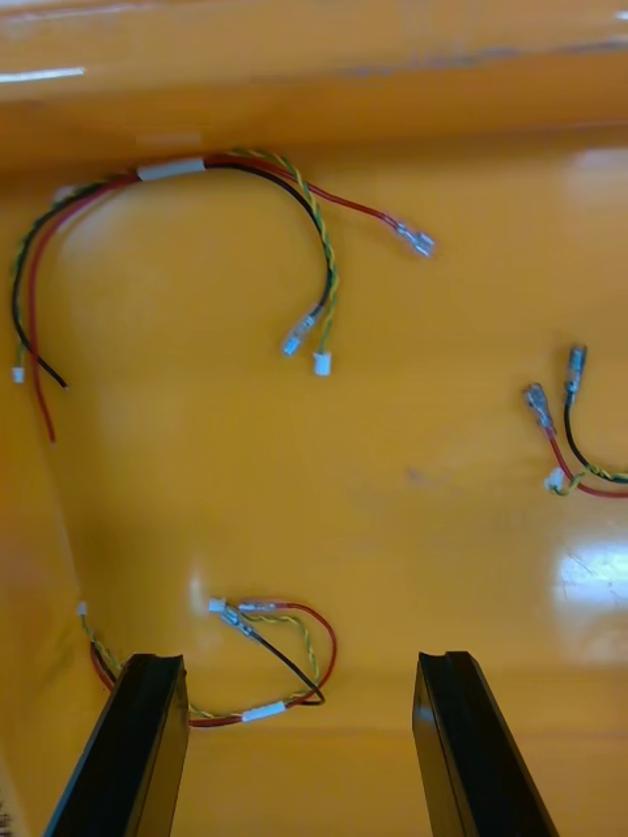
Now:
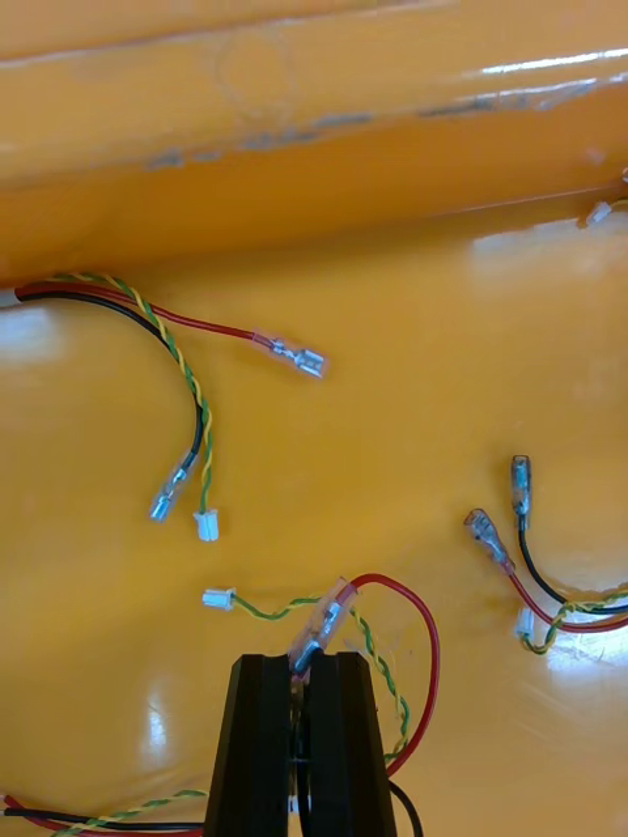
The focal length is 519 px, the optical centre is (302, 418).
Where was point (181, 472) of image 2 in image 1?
[309, 319]
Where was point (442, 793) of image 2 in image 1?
[463, 598]
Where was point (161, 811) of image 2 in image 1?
[255, 572]
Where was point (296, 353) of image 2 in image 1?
[413, 235]
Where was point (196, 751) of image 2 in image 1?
[286, 534]
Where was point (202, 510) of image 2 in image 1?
[320, 351]
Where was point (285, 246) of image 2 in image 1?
[419, 144]
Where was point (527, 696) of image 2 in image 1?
[545, 538]
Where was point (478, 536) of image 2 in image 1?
[531, 404]
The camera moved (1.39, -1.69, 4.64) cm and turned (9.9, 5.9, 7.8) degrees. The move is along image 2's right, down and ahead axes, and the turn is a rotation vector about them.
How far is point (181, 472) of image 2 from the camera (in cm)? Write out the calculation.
Same point in image 1: (309, 319)
Lens distortion: small
Without the rotation = (309, 319) rotated by (-9.9, -5.9, -7.8) degrees = (249, 413)
Shift in x = 249 - 181 = 68 px
Pixels from centre = 249 - 302 = -53 px
Depth = (focal length · move right - pixels from centre · move ahead) / shift = (519 · 1.39 - (-53) · 4.64) / 68 = (721.41 - (-245.92)) / 68 = 967.33 / 68 = 14.2 cm
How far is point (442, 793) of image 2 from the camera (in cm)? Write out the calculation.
Same point in image 1: (463, 598)
Lens distortion: too large to triangulate
Depth ≈ 17.3 cm
